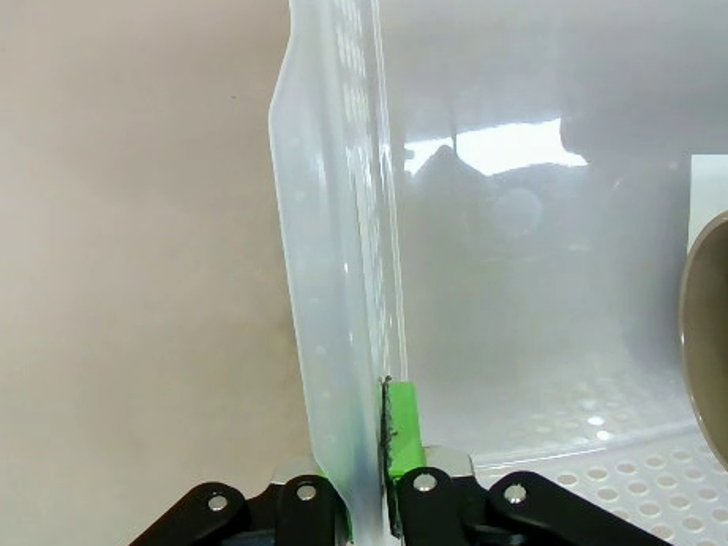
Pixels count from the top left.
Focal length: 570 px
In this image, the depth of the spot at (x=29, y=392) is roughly 0.21 m.
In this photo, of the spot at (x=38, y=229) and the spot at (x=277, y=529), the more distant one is the spot at (x=38, y=229).
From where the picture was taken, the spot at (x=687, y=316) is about 0.19 m away.
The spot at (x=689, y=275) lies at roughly 0.19 m from the camera.
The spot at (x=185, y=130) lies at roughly 0.18 m from the camera.
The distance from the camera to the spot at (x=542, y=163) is 0.19 m.
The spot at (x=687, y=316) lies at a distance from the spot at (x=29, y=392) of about 0.26 m.
